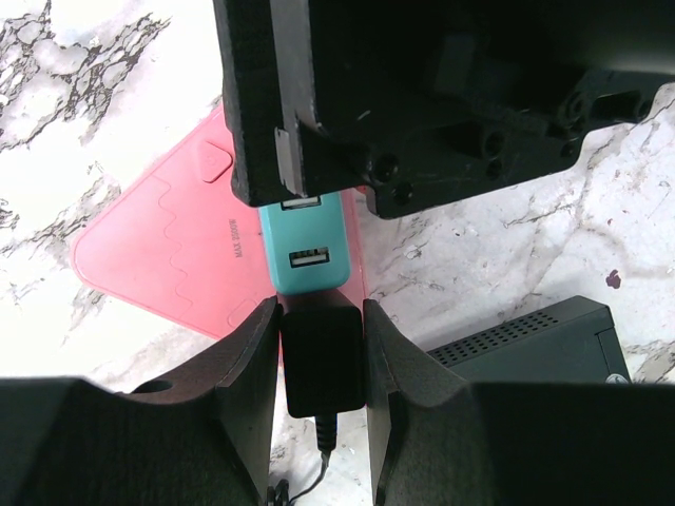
Depth-wise, along the approach, the teal USB charger lies in front of the fingers by 7 mm.
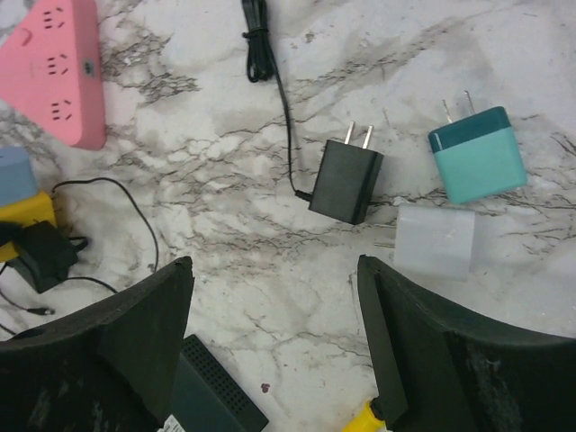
Depth-wise, along the approach, the black plug at pixel (348, 171) lies in front of the fingers by 85 mm.
